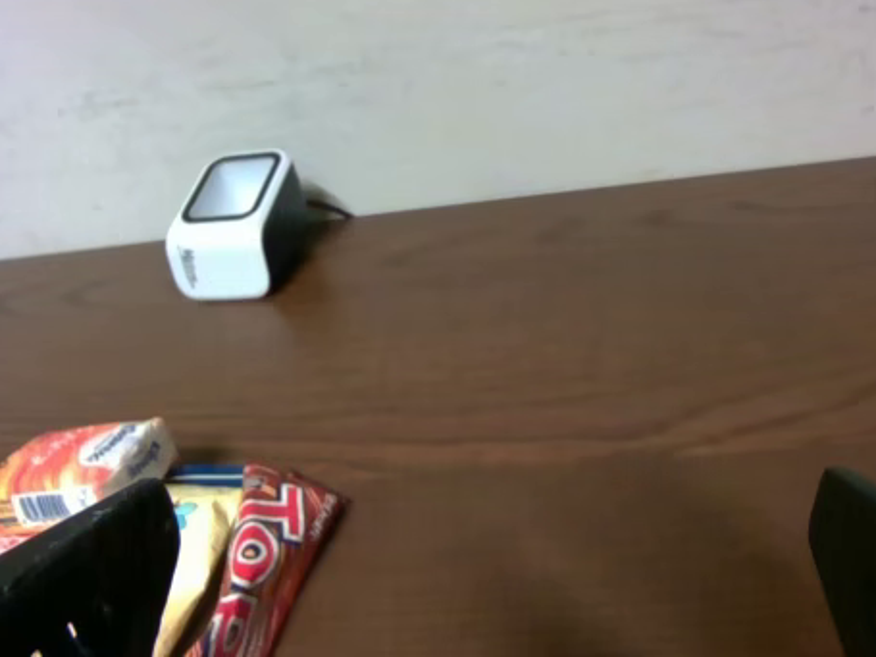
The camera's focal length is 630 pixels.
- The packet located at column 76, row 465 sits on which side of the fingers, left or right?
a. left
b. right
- a
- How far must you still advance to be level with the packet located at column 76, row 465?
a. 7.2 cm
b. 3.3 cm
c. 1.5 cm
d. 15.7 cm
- d
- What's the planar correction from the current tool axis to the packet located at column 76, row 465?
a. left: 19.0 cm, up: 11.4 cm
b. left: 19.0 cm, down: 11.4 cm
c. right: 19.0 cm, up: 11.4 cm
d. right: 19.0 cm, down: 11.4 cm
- b
